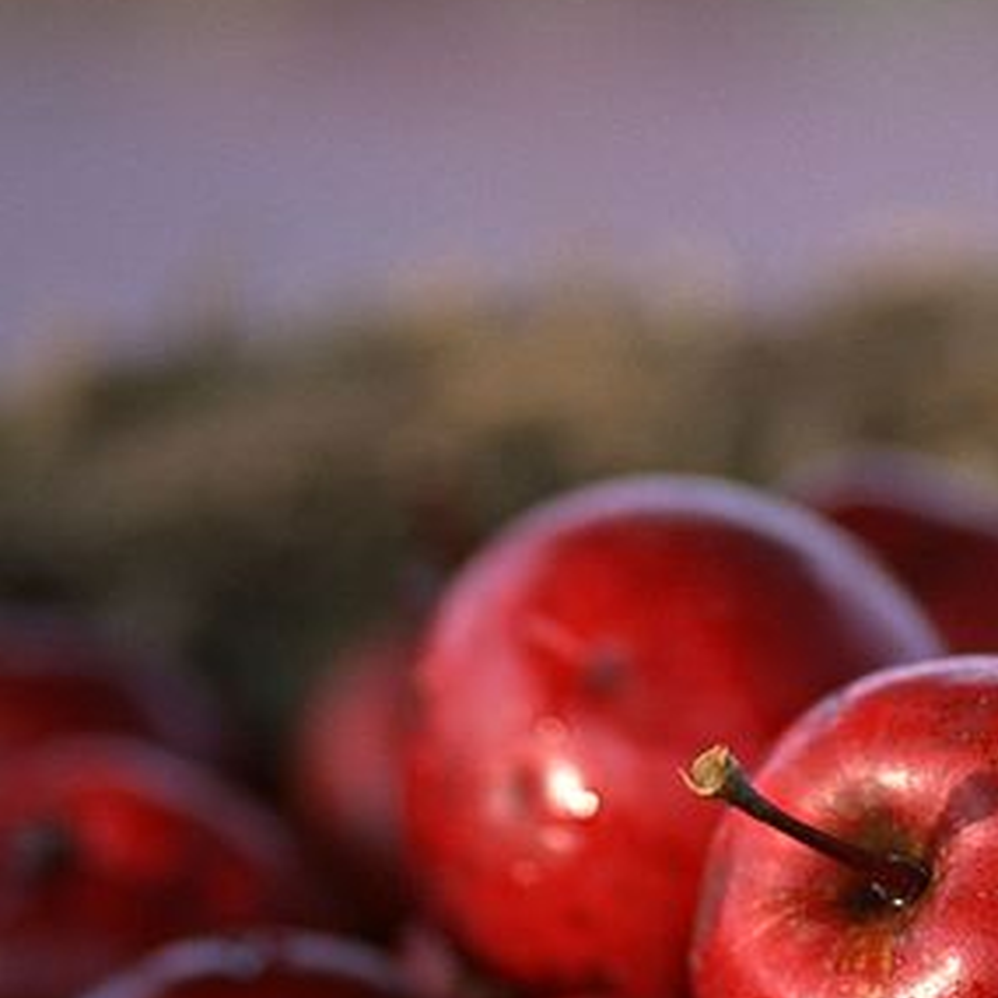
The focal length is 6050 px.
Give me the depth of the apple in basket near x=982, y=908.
Estimated at 47.6 centimeters.
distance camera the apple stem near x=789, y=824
Looks like 47.5 centimeters.
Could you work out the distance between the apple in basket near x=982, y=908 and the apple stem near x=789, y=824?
Roughly 1.7 centimeters.
